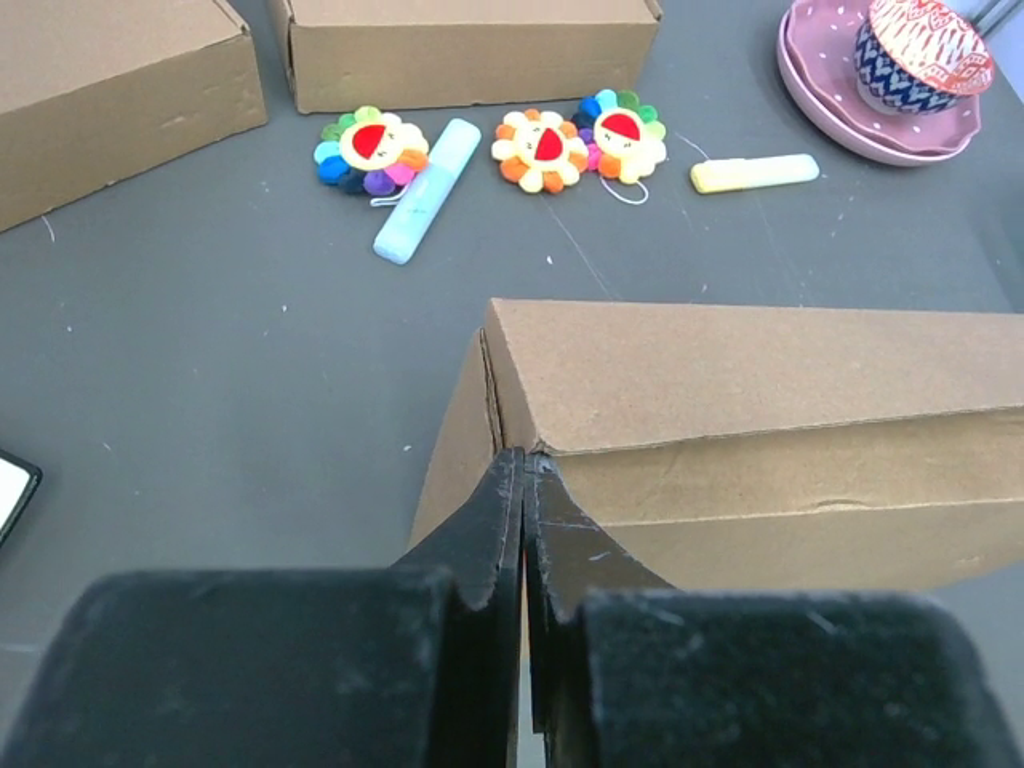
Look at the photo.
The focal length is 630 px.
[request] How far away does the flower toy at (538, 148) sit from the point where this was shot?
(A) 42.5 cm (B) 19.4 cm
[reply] A
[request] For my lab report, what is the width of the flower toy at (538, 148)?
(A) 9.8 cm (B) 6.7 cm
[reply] B
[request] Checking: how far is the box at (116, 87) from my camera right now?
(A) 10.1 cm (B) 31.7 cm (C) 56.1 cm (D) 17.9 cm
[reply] B
